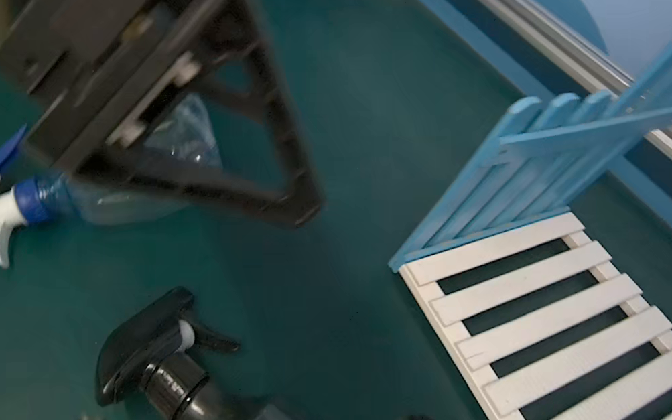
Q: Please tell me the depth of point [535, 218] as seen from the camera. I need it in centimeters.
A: Roughly 47.1 cm.
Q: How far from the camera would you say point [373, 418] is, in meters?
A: The depth is 0.326 m.
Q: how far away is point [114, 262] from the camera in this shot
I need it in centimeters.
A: It's 31.6 cm away.
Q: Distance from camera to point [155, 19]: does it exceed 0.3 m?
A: no
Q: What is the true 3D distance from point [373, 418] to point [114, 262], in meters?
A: Looks like 0.213 m.
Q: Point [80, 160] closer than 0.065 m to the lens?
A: no
